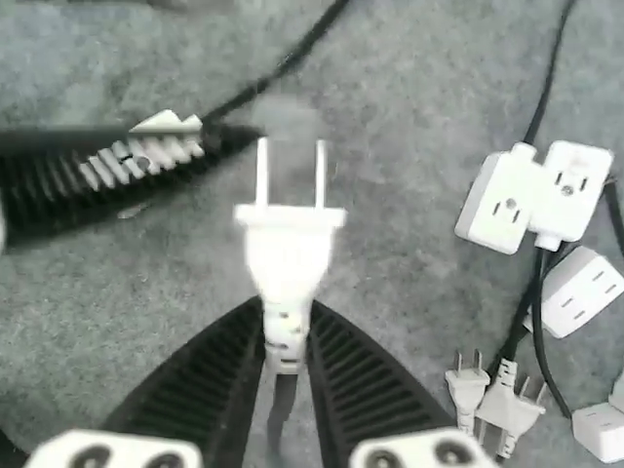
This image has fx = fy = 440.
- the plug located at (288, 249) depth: 4 in
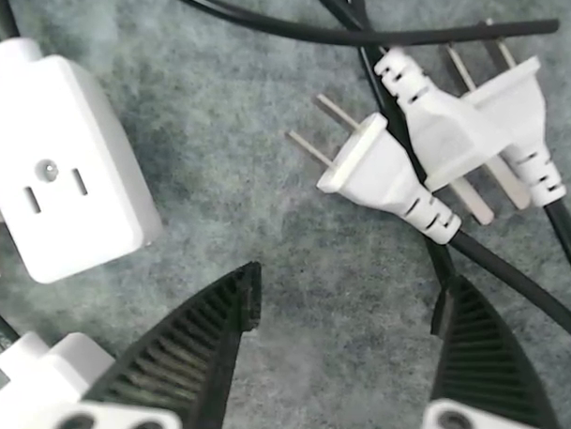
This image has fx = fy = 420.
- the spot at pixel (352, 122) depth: 5 in
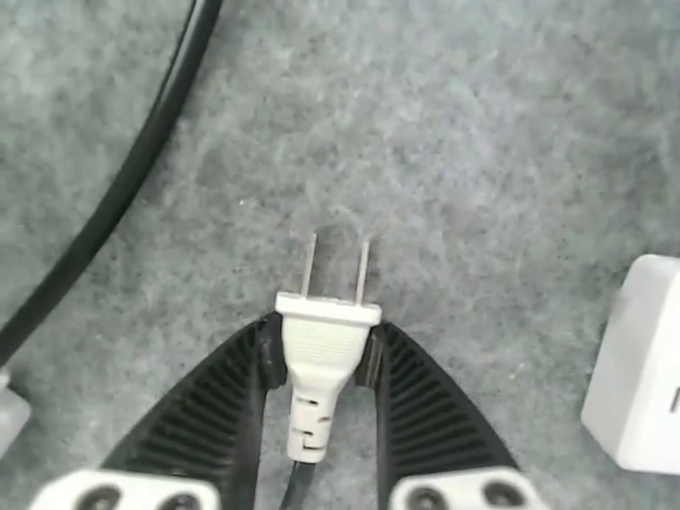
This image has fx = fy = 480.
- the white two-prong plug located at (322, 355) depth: 4 in
